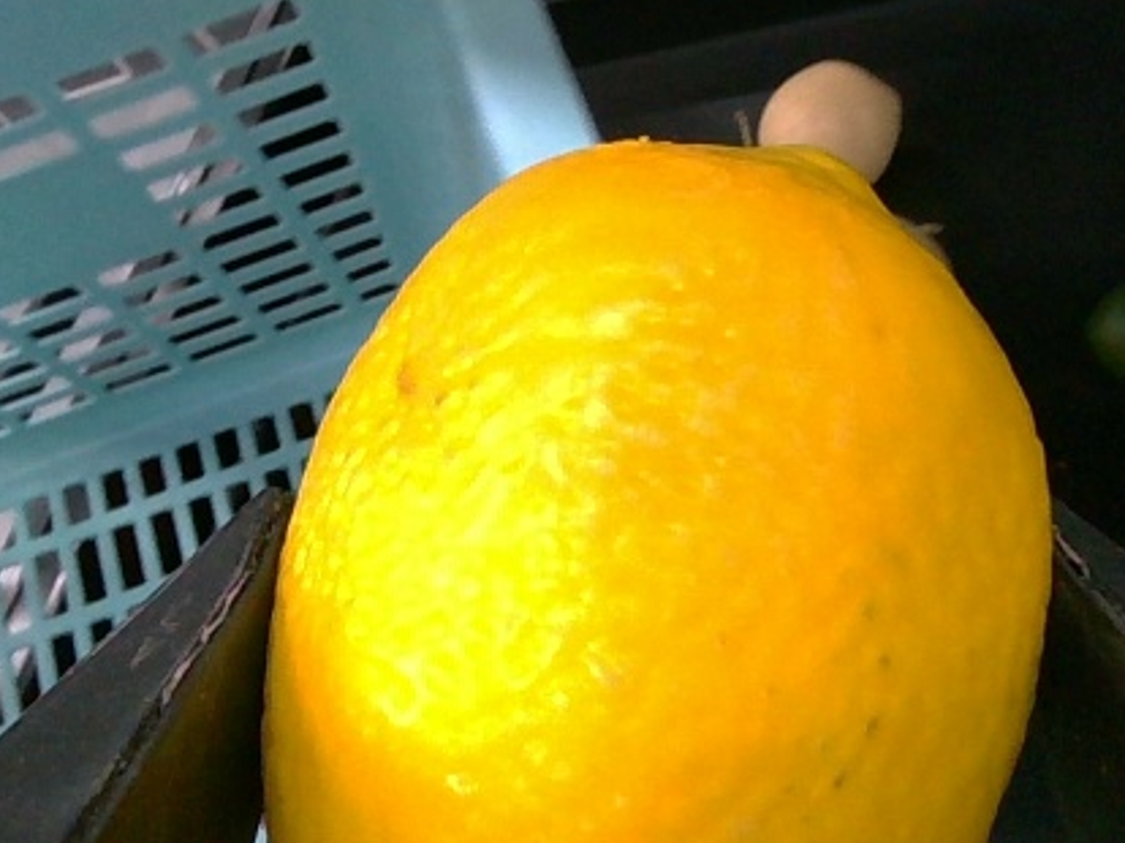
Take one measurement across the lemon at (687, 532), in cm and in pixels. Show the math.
Actual size ≈ 5.5 cm
Endpoints: (289, 532), (1052, 532)
Apparent size = 1052 - 289 = 763 px
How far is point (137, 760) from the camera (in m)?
0.065
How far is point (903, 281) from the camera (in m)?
0.076
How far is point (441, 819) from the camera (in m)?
0.066
